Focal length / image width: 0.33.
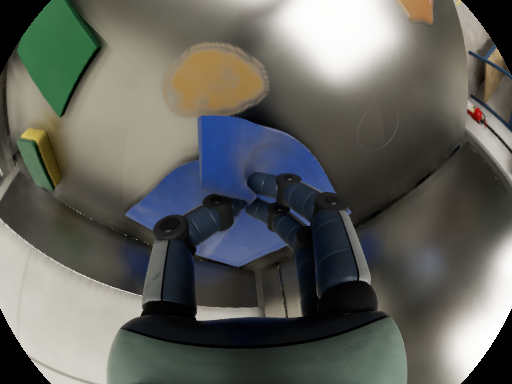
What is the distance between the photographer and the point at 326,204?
0.243 ft

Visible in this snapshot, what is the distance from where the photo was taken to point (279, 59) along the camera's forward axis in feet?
0.347

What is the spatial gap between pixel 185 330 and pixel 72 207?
15.68 inches

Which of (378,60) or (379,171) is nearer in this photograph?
(378,60)

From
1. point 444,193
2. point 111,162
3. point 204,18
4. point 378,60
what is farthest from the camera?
point 444,193

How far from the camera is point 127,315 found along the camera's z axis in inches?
7.73

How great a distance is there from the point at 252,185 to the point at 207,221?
0.125ft

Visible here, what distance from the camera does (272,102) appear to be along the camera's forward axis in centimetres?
13.5

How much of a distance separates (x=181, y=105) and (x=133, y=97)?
0.163ft

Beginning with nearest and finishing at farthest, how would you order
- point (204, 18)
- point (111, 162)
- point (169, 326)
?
point (169, 326) → point (204, 18) → point (111, 162)

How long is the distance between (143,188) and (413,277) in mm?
491

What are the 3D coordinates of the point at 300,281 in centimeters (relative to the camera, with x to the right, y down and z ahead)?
(2.1, 4.2, 6.9)

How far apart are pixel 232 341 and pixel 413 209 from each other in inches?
16.33

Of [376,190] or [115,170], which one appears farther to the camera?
[376,190]

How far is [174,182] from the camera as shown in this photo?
0.608ft

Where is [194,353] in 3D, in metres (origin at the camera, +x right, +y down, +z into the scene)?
(-0.012, 0.030, 0.020)

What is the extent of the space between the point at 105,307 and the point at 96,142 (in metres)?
0.294

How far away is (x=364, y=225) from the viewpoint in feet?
1.096

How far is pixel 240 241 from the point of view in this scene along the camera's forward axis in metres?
0.317

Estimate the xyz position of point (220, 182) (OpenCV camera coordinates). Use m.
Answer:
(-0.018, -0.005, 0.084)

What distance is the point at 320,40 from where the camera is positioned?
0.300ft

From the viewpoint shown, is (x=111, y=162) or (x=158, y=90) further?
(x=111, y=162)

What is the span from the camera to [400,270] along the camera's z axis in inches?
8.94
